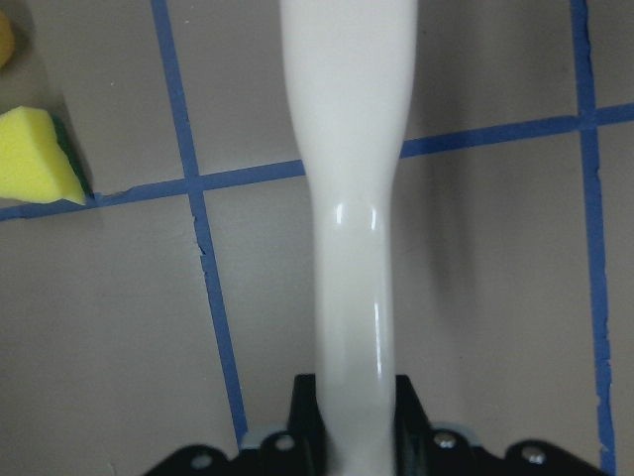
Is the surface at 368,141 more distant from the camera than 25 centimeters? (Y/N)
N
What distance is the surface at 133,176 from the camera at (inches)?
11.8 inches
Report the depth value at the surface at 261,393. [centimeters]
31.6 centimeters
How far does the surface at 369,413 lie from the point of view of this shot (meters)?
0.130 meters
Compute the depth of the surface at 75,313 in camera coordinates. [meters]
0.319 meters
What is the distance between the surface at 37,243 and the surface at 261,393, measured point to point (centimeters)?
18.4 centimeters
